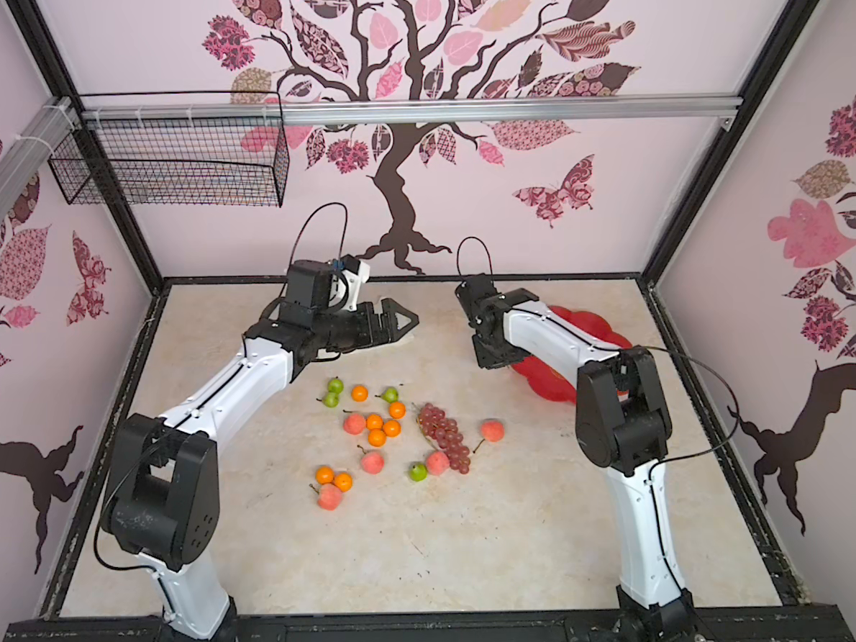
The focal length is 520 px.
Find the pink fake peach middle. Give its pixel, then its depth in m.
(372, 462), 0.906 m
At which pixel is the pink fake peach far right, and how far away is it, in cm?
(491, 430), 94.5 cm
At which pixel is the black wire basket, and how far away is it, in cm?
(97, 168), 97.2 cm
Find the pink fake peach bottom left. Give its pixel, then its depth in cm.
(329, 497), 86.7 cm
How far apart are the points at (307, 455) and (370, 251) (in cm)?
50.1
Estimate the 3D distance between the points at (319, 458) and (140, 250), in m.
0.620
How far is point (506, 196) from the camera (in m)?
1.130
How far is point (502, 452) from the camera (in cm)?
96.0
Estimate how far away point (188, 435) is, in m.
0.484
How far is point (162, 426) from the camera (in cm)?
49.8
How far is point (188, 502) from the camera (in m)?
0.467
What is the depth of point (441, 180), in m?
1.092
